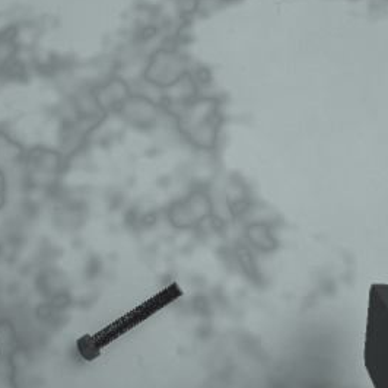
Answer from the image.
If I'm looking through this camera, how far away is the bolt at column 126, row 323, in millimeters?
approximately 140 millimeters
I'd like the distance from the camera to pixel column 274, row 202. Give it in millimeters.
approximately 146 millimeters
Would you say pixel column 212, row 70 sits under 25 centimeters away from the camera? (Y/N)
Y
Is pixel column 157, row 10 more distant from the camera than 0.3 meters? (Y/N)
N
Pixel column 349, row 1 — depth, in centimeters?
approximately 15.5 centimeters
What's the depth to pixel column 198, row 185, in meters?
approximately 0.150 meters
